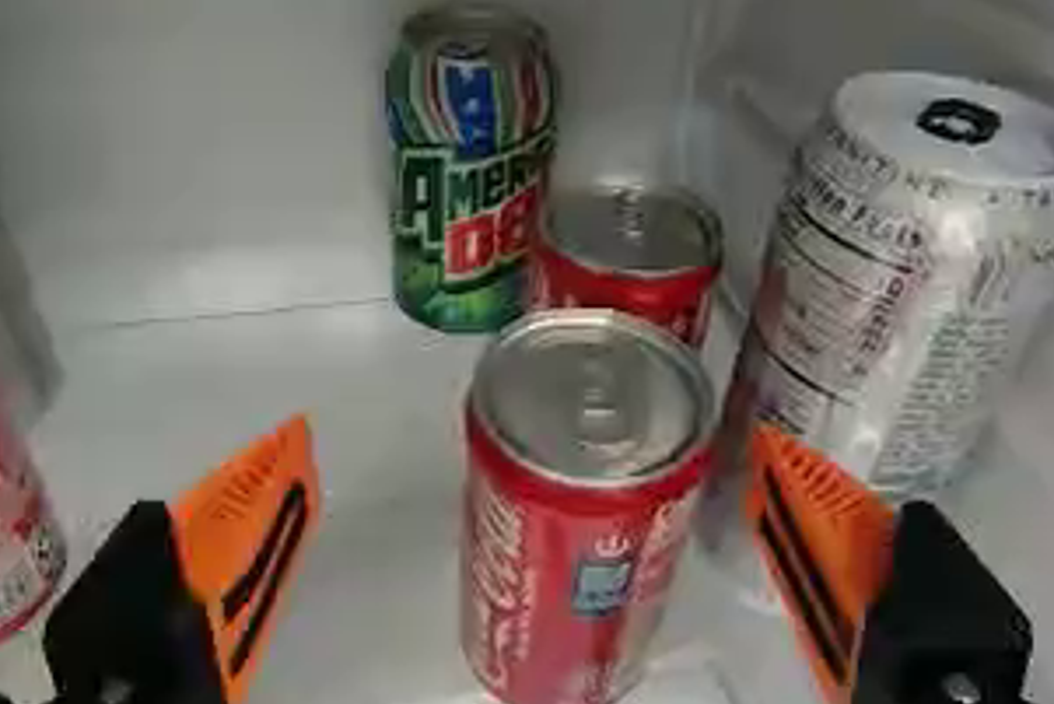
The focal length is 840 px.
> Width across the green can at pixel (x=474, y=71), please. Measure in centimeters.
5.6
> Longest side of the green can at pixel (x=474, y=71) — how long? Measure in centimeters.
12.7
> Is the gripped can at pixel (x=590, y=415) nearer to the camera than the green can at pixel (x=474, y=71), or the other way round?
gripped can
